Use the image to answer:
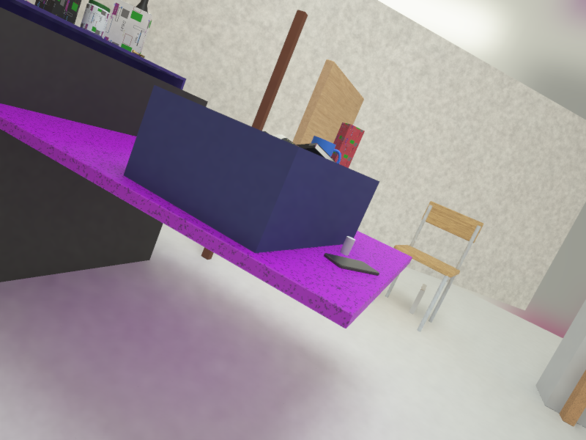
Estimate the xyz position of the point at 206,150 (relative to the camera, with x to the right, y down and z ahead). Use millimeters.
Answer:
(-181, -144, 843)

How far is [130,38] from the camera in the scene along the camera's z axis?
6.003 feet

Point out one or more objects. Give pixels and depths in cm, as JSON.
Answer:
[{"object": "phone", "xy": [351, 264], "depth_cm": 99.6}, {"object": "cylinder", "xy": [347, 246], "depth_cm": 110.9}, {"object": "box", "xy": [347, 143], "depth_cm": 149.0}]

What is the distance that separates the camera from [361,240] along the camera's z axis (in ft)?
4.80

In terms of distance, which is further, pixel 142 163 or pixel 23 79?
pixel 23 79

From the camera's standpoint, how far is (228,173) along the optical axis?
818mm

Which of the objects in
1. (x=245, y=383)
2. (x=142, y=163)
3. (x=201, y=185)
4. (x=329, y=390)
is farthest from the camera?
(x=329, y=390)

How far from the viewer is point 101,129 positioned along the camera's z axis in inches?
57.77

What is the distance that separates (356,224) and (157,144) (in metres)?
0.65

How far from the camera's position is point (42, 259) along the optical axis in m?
1.53

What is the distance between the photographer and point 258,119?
230.2cm

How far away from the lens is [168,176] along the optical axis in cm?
88.8

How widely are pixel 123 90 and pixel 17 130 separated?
583 millimetres

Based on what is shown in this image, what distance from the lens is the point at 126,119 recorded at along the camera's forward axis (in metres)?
1.58

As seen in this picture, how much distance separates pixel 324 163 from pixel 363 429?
107.1 centimetres

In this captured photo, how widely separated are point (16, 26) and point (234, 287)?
148.1 centimetres

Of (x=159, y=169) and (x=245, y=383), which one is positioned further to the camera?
(x=245, y=383)

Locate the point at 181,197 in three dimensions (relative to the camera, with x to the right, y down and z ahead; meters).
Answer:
(-0.240, -0.048, 0.870)
